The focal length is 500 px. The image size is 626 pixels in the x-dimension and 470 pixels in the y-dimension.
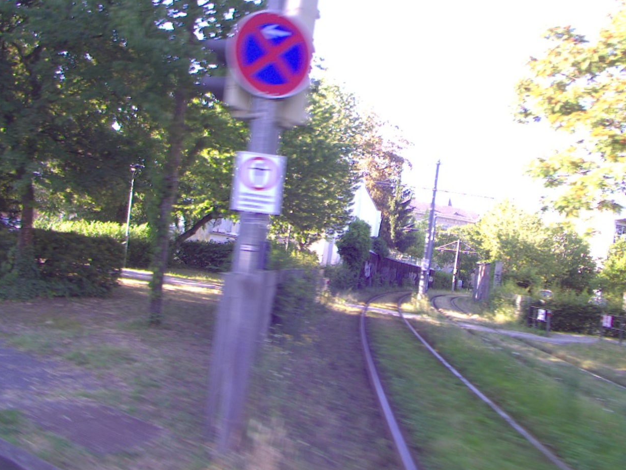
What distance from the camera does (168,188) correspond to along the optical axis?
824 centimetres

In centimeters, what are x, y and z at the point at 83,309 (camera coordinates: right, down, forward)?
(-401, 128, 920)

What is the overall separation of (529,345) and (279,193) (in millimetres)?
11984

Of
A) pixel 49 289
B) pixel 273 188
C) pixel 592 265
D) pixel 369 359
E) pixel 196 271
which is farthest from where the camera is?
pixel 592 265

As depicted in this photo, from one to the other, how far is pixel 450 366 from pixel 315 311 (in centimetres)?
417

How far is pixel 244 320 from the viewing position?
3525mm

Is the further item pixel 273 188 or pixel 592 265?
pixel 592 265

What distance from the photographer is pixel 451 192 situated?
2412cm

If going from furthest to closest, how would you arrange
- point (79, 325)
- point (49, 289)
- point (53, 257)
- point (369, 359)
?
point (53, 257) > point (49, 289) > point (369, 359) > point (79, 325)

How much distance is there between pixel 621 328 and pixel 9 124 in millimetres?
20864

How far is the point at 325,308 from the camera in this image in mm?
14835

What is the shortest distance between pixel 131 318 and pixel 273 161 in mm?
5957

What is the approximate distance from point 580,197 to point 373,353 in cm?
1103

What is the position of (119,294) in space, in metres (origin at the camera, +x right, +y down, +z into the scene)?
(-4.69, 1.41, 12.66)

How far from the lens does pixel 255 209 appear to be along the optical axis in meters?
3.57

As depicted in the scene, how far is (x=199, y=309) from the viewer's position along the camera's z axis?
1175 centimetres

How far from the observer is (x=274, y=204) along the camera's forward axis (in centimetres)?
360

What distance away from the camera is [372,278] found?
40828 millimetres

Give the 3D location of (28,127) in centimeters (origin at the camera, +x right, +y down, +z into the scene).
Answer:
(-454, -163, 866)

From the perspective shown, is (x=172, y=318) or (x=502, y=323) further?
(x=502, y=323)

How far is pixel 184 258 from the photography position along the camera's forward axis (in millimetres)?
33163

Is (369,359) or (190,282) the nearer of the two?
(369,359)

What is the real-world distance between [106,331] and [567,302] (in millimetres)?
18310
